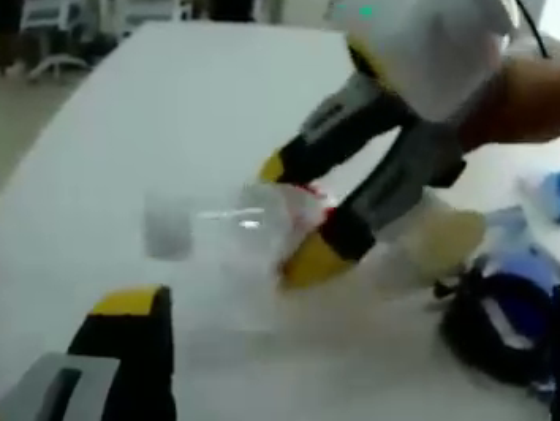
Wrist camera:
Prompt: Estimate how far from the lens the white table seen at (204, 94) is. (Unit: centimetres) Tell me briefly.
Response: 51.2 centimeters or so.

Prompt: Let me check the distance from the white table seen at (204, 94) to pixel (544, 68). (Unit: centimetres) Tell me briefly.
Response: Roughly 47.9 centimeters in a straight line.

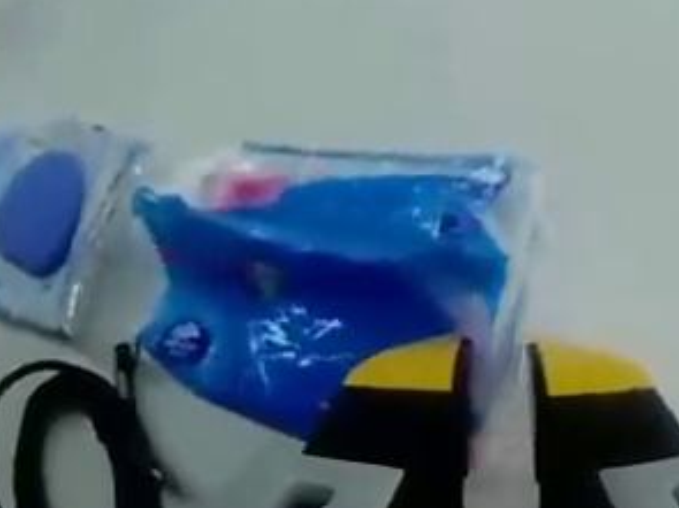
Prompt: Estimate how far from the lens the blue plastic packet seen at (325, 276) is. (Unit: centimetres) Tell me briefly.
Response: 14.1 centimeters or so.

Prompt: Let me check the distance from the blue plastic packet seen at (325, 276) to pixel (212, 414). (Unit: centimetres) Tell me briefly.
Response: Roughly 7.6 centimeters in a straight line.

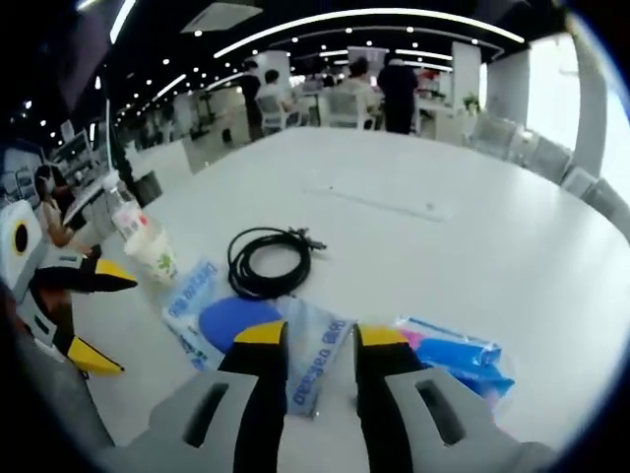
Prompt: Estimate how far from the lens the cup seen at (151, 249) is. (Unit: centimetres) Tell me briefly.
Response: 20.1 centimeters or so.

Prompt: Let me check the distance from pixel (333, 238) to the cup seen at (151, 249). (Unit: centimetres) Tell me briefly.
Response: Roughly 25.5 centimeters in a straight line.

